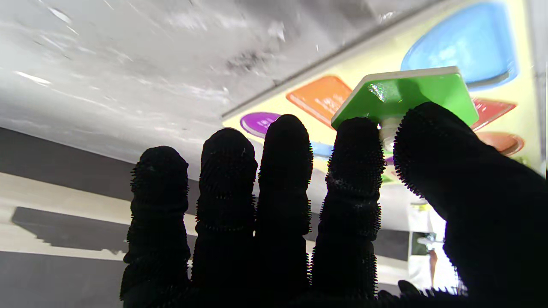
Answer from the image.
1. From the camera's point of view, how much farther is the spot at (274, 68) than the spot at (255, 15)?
By about 3.1 centimetres.
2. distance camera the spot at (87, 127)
It's about 26.9 centimetres away.
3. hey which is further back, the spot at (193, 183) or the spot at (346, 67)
The spot at (193, 183) is further away.
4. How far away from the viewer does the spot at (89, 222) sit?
36.9 centimetres.
